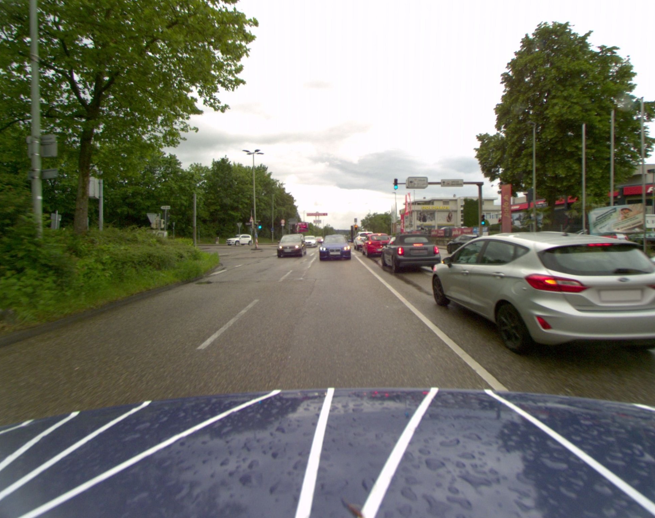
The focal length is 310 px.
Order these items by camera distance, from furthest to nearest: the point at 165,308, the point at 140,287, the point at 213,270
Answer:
the point at 213,270
the point at 140,287
the point at 165,308

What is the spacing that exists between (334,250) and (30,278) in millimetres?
12766

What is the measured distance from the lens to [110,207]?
39.7m

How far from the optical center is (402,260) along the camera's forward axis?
11.0 metres

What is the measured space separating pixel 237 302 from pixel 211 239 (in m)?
48.9

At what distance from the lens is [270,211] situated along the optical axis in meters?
63.6

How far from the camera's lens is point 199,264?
1351 cm

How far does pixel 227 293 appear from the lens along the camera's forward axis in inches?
356

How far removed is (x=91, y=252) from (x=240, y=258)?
1344cm

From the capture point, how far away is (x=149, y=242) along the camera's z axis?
42.5 ft

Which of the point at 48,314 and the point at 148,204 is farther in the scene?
the point at 148,204

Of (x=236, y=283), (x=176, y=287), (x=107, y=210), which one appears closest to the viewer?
(x=176, y=287)

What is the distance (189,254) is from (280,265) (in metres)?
4.87

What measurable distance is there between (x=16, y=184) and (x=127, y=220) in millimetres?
41546

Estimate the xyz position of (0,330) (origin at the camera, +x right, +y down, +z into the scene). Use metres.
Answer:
(-5.38, 1.16, 5.24)

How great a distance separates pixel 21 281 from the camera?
19.4 ft

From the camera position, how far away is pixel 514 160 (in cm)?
2465

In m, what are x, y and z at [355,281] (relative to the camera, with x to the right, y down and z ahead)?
(0.95, 0.74, 10.53)

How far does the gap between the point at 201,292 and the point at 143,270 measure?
198 cm

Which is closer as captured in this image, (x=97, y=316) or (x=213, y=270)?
(x=97, y=316)

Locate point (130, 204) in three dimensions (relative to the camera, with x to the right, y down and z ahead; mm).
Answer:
(-29307, -8206, 45421)

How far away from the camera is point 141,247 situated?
36.7 ft
